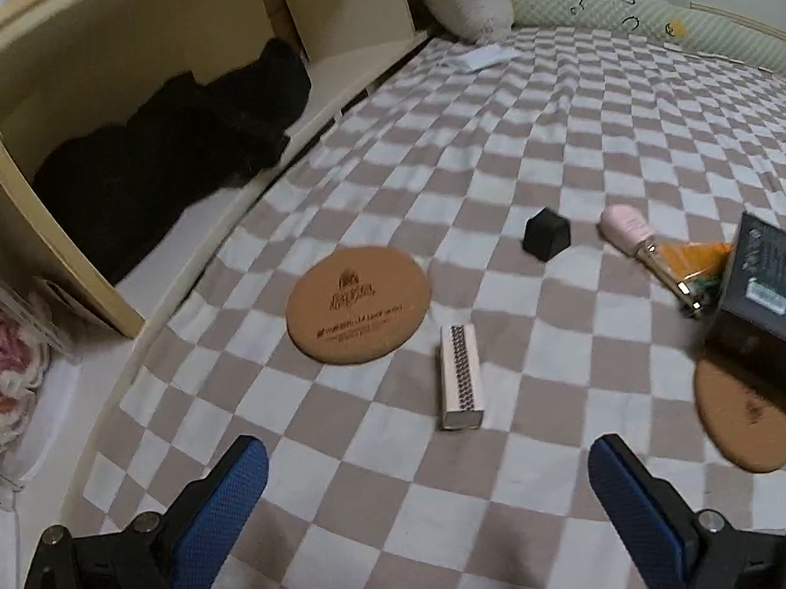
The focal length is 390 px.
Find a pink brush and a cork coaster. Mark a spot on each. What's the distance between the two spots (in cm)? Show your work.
Pink brush: pixel (624, 226), depth ≈ 25.3 cm
Cork coaster: pixel (356, 306), depth ≈ 24.5 cm
Offset across the image ≈ 19.9 cm
Depth offset = 25.3 − 24.5 = 0.8 cm
Straight-line distance = √(offset across the image² + depth offset²) = √(19.9² + 0.8²) = 19.9 cm
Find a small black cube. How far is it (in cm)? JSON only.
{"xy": [546, 235], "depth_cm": 25.4}
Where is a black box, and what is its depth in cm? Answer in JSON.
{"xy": [757, 326], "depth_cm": 15.9}
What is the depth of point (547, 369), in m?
0.21
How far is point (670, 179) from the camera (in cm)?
30.0
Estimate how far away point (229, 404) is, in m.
0.22
